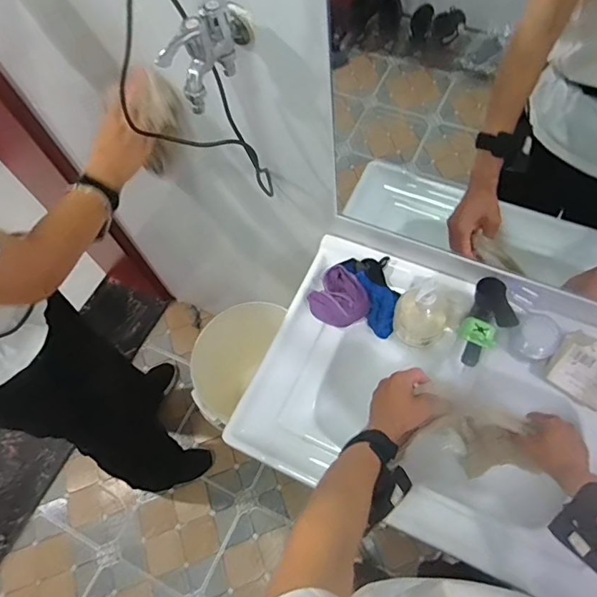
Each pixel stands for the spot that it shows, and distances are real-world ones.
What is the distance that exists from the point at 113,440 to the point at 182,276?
0.602 m

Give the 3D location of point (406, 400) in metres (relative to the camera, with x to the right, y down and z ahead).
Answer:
(0.141, 0.132, 0.599)

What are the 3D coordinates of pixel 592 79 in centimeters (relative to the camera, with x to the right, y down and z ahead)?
(44.4, -33.1, 69.2)

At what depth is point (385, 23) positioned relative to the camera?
223.1 cm

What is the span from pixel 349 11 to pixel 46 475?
2.170 m

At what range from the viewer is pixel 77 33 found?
71.5 centimetres

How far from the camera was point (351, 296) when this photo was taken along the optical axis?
0.765 m

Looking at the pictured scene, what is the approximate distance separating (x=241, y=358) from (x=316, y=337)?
0.424 m

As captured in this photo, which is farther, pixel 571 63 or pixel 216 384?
pixel 216 384

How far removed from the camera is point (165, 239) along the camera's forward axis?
4.757 feet

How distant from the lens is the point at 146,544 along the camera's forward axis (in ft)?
4.519

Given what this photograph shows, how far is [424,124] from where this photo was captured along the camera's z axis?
7.044 ft

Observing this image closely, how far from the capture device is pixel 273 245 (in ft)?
3.326

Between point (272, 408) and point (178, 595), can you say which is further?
point (178, 595)

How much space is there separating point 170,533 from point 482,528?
103.6cm

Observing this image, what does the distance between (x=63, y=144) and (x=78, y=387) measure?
559 mm

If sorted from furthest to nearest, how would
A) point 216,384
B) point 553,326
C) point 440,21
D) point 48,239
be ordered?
point 440,21
point 216,384
point 553,326
point 48,239

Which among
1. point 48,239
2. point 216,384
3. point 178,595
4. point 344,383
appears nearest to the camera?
point 48,239

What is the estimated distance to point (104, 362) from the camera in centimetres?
123.2

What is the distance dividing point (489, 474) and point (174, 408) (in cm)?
109.7

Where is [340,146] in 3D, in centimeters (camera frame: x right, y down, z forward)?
(16.6, -59.2, 181.5)

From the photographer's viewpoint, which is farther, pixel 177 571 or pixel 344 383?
pixel 177 571

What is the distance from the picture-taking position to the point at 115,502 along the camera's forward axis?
142.0 centimetres
